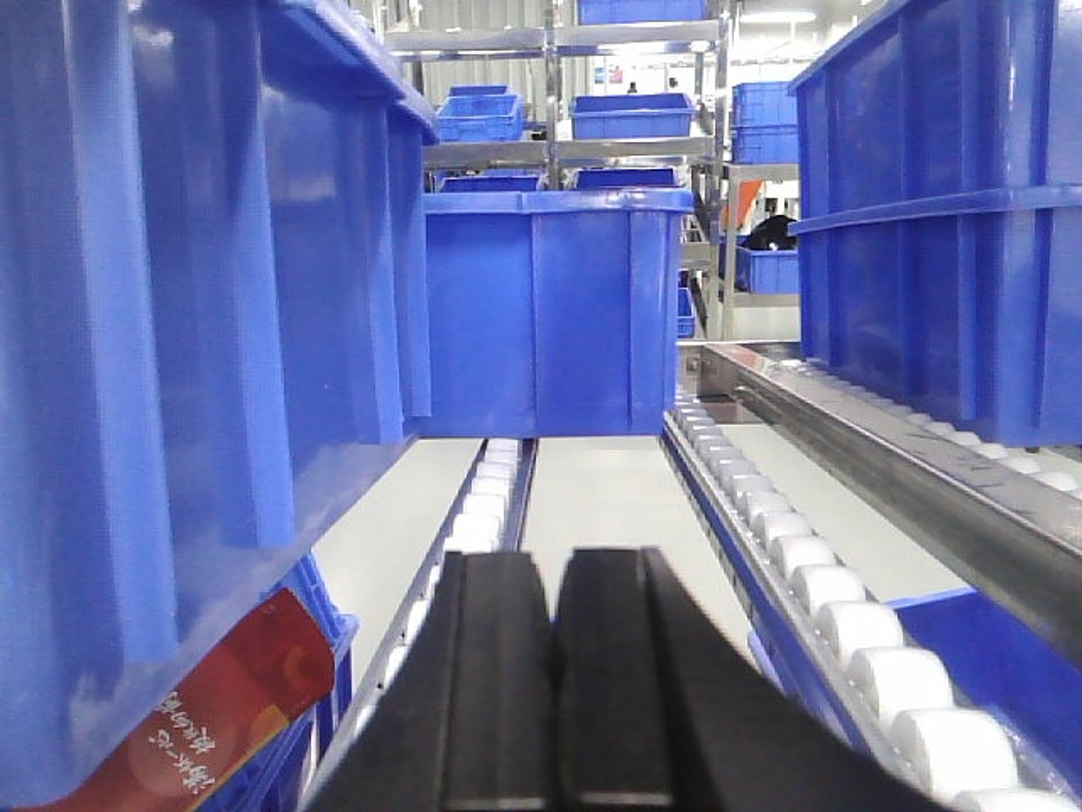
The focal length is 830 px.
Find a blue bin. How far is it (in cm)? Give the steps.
Location: (550, 283)
Edge pixels: (557, 192), (557, 433)
Size in pixels = 433 - 192 = 241 px
Physical size ~ 16.9 cm
Distance from the camera = focal length * physical size / size in pixels = 830 * 16.9 / 241 = 58.2 cm
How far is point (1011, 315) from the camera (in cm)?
56.3
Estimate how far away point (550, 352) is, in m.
0.585
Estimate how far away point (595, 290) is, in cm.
57.9
